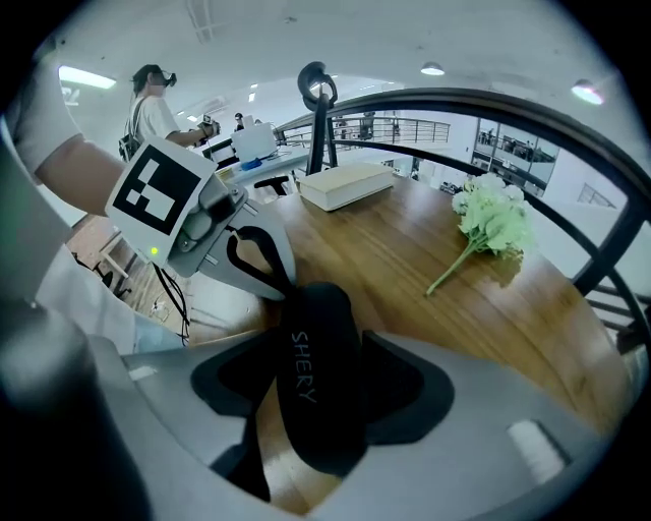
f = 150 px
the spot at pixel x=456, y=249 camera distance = 19.6 cm.
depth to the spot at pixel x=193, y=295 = 21.9 cm.
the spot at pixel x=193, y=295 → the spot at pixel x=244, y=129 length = 114.6 cm.
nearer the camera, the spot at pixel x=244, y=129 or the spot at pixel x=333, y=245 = The spot at pixel x=333, y=245.
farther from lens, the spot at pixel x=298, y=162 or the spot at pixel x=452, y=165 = The spot at pixel x=298, y=162.
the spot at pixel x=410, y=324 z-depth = 14.3 cm.
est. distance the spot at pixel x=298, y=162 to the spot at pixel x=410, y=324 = 97.4 cm.
